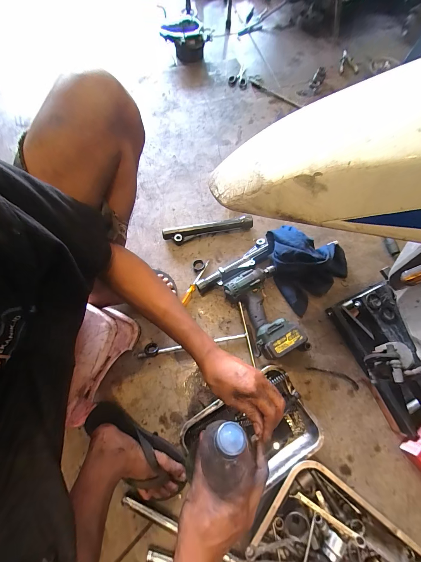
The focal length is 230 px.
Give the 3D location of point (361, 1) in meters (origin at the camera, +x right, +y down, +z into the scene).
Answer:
(0.671, -1.237, 1.038)

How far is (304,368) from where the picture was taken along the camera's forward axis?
65.6cm

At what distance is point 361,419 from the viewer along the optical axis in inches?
24.54

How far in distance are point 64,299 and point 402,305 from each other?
2.138 ft

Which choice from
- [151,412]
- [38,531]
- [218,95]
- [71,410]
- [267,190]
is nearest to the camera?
[267,190]

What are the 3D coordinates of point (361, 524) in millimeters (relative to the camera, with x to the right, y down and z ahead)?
(341, 549, 528)

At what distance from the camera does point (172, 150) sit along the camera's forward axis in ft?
2.88

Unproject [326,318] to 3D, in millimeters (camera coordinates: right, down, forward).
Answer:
(345, 111, 694)

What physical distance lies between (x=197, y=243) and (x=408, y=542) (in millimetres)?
856

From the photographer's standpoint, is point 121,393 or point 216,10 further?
point 216,10

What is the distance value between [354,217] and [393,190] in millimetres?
24

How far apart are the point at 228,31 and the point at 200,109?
36.1 centimetres

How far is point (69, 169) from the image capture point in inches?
12.76

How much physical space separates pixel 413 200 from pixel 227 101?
1.03 meters

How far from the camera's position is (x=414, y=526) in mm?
557

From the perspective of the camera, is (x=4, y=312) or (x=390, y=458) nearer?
(x=4, y=312)

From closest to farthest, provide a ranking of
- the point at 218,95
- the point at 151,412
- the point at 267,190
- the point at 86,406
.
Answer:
the point at 267,190
the point at 86,406
the point at 151,412
the point at 218,95

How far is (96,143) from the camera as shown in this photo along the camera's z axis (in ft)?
1.01

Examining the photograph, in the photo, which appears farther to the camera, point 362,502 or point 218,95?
point 218,95

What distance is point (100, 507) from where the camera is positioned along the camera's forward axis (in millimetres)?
363

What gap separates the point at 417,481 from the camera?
0.59 meters

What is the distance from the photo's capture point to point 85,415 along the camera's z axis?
572mm

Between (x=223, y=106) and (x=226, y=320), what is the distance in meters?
0.80
